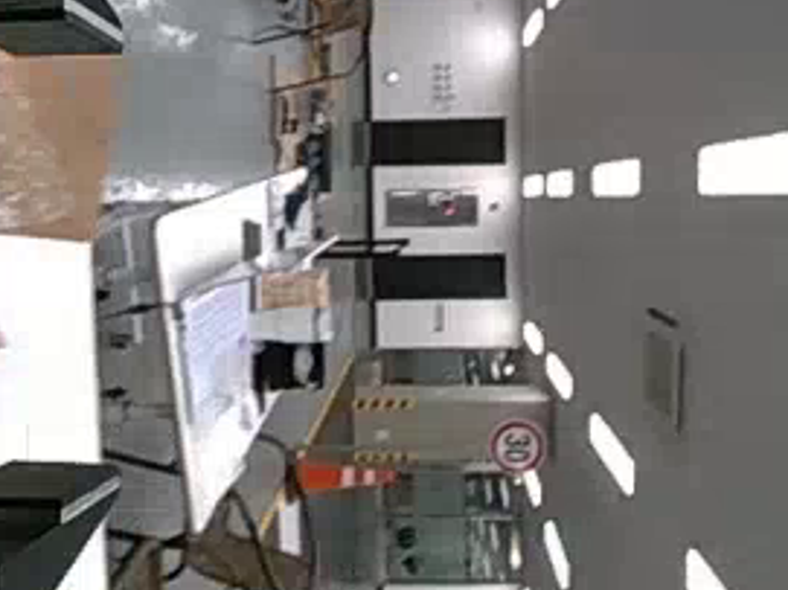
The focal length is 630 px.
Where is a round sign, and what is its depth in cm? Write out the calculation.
Pixel: (519, 443)
Opposite edges: (492, 446), (545, 446)
Size in the image = 545 − 492 = 53 px
True size ≈ 41.5 cm
Depth = focal length × true size ÷ size in the image = 630 × 41.5 ÷ 53 = 493.3 cm
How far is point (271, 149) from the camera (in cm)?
447.2
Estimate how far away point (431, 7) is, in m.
10.10
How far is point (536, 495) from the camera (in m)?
9.47
